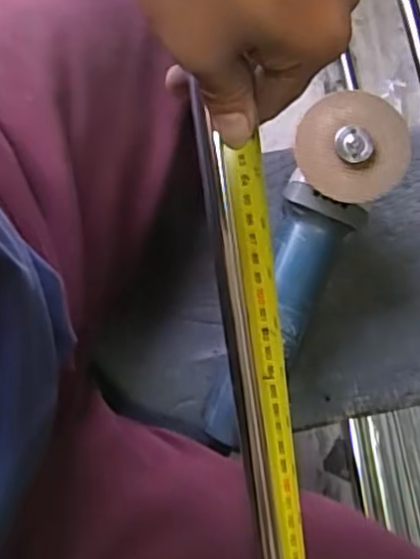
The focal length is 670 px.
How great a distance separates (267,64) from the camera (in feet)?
0.894

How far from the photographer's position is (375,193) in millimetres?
511

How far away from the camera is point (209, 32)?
0.255 m

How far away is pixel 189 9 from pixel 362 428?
0.752 m

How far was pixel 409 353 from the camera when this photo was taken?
1.903ft

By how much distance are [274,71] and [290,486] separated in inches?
8.31

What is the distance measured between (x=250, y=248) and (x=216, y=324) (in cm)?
26.5

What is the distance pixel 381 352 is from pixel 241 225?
29.3cm

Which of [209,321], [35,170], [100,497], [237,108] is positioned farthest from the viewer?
[209,321]

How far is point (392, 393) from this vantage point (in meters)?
0.575

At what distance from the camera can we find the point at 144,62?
505 millimetres

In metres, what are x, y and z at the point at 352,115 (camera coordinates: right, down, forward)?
(0.114, -0.131, 0.520)

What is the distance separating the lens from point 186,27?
25.5 cm

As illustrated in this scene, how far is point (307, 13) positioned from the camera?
250mm

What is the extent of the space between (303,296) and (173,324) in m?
0.129

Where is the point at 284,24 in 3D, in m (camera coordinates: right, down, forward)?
(0.029, -0.098, 0.250)

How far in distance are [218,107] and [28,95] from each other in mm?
221

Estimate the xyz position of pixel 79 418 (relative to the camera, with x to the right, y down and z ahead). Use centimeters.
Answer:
(-8.4, 8.9, 45.2)

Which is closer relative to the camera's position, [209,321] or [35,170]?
[35,170]

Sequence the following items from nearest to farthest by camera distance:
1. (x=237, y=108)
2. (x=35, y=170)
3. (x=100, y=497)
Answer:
(x=237, y=108) → (x=100, y=497) → (x=35, y=170)

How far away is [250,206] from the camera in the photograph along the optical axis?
333 millimetres

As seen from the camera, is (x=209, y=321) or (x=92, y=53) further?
(x=209, y=321)
